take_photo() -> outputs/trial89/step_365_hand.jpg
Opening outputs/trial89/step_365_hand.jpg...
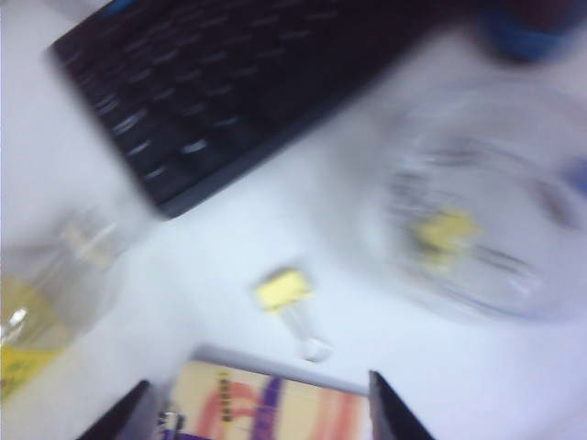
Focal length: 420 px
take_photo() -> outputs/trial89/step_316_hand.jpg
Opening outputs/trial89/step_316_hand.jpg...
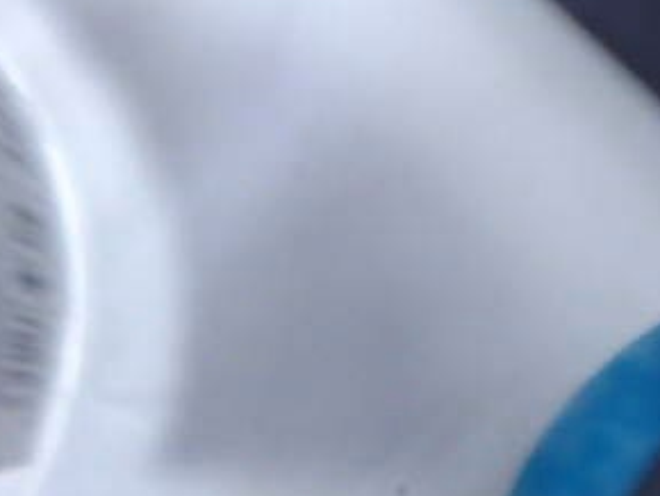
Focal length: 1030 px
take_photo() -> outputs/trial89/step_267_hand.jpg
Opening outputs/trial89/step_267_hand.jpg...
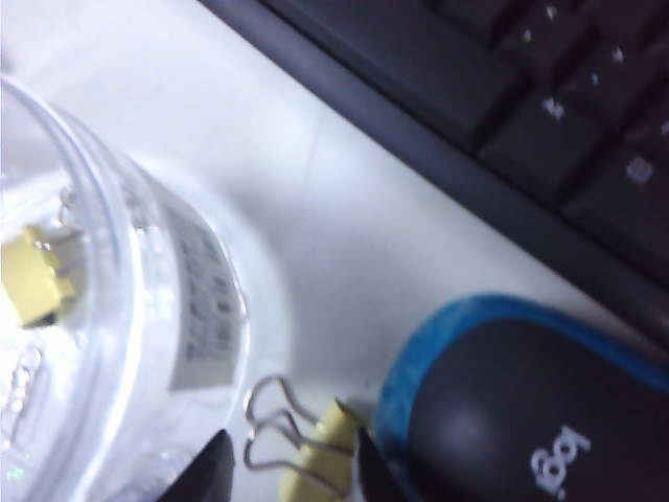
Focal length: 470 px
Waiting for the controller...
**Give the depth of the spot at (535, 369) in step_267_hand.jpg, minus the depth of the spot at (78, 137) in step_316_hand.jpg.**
-30mm

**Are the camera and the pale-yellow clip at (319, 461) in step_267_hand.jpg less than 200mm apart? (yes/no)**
Yes

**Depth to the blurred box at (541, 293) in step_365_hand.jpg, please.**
212mm

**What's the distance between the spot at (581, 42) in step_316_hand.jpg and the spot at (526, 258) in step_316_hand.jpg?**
27mm

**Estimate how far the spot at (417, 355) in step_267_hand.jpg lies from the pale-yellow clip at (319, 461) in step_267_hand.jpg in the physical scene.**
43mm

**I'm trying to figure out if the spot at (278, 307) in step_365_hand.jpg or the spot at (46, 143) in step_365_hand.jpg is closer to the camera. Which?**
The spot at (278, 307) in step_365_hand.jpg

